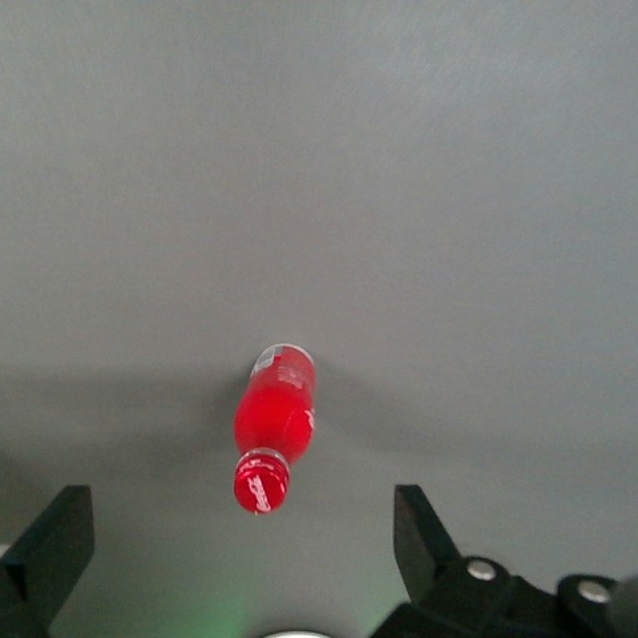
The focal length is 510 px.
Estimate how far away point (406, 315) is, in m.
0.415
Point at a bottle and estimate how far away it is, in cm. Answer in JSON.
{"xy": [273, 422], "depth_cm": 28.8}
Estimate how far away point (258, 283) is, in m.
0.416
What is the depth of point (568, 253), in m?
0.395
